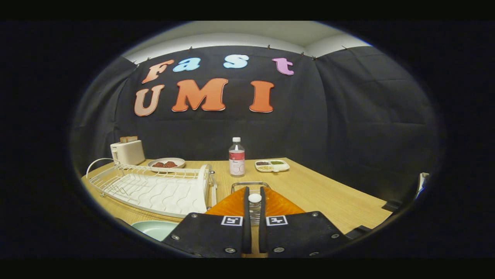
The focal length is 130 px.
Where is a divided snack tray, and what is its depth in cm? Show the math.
Location: (272, 165)
Edges: (255, 166), (289, 165)
Span in the image = sqrt((289 - 255)**2 + (166 - 165)**2) = 34 px
Physical span ~ 16.7 cm
Distance from the camera = focal length * physical span / span in the image = 130 * 16.7 / 34 = 63.9 cm
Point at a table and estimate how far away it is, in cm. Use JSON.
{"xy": [329, 197], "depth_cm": 28.5}
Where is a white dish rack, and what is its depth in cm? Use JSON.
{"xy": [154, 190], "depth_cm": 29.1}
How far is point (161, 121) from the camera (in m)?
0.667
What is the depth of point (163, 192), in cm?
29.2
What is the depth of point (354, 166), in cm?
64.2
